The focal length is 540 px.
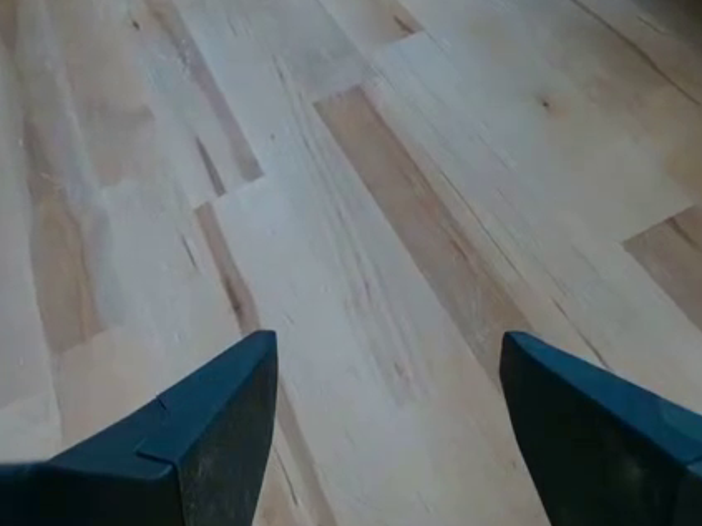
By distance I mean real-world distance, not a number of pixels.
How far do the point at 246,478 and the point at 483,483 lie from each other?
15.2 cm

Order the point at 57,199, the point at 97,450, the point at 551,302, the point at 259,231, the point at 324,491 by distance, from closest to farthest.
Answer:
1. the point at 97,450
2. the point at 324,491
3. the point at 551,302
4. the point at 259,231
5. the point at 57,199

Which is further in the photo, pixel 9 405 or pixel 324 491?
pixel 9 405

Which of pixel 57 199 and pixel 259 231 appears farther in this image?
pixel 57 199

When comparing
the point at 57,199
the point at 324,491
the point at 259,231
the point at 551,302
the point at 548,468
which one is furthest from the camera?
the point at 57,199

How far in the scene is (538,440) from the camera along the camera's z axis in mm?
90

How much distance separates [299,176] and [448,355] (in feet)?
0.412

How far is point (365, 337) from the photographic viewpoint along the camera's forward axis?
0.243m

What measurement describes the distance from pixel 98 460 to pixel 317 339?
0.617 ft

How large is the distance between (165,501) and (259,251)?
0.220 meters

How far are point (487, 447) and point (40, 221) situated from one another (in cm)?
26.1

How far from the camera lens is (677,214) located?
0.255m

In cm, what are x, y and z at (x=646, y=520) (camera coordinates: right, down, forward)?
(3.5, 3.1, 6.4)

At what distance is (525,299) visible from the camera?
0.243m

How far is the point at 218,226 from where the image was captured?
0.282 m

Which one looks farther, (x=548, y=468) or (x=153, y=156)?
(x=153, y=156)

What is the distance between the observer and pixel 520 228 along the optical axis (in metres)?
0.261

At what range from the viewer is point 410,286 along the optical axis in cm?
25.3

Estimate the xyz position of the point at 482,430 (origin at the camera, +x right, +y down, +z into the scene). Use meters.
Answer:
(0.053, 0.068, 0.218)

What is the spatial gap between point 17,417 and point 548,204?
0.270 meters

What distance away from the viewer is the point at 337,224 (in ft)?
0.899

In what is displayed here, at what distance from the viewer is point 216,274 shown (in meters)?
0.268

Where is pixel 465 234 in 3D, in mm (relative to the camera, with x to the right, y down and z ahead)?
(56, -14, 263)
